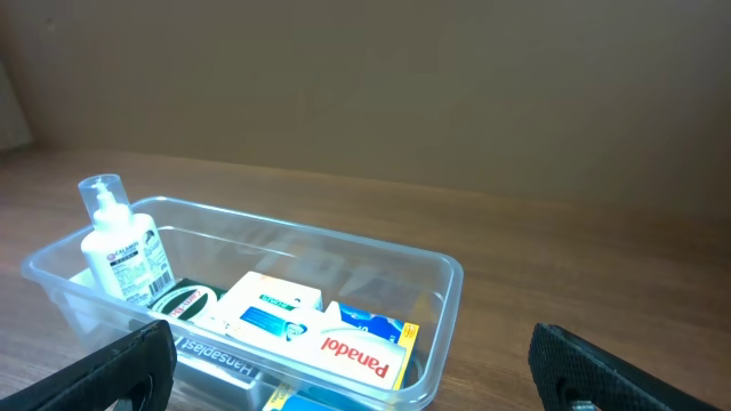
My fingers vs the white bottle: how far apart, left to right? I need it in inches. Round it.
Left: 8 inches
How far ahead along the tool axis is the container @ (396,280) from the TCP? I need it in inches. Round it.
7 inches
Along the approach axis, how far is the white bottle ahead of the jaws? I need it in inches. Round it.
8 inches
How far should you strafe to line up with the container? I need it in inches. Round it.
Right: 1 inch
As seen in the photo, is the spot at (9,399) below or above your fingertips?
Below
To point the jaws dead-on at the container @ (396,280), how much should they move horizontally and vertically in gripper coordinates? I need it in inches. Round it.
Right: 1 inch, down: 4 inches
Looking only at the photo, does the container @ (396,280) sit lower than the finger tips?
No
